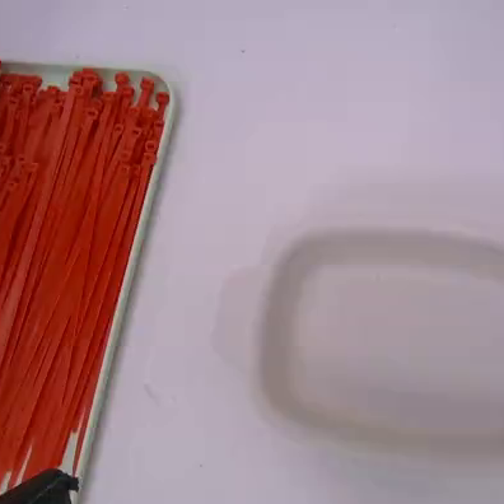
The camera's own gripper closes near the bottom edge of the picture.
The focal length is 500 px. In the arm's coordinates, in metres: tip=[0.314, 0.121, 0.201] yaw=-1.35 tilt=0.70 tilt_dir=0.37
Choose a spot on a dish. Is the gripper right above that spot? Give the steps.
Dish: pixel (414, 337)
Spot straight below the gripper: (360, 450)
Gap right in the picture ≈ 0.038 m
Gap up in the picture ≈ 0.072 m
Picture right, in the arm's axes = (cos(yaw), sin(yaw)) = (cos(-1.35), sin(-1.35)) = (0.219, -0.976)
Picture up, in the arm's axes = (-sin(yaw), cos(yaw)) = (0.976, 0.219)
Move = gap right · picture right + gap up · picture up = 0.038 · (0.219, -0.976) + 0.072 · (0.976, 0.219) = (0.079, -0.021) m
Goal = tip + move = (0.314, 0.121) + (0.079, -0.021) = (0.393, 0.100) m
Distance to move = √(0.079² + (-0.021)²) = 0.082 m
Lined up (within 0.02 m)? 0.082 ≥ 0.02, so no
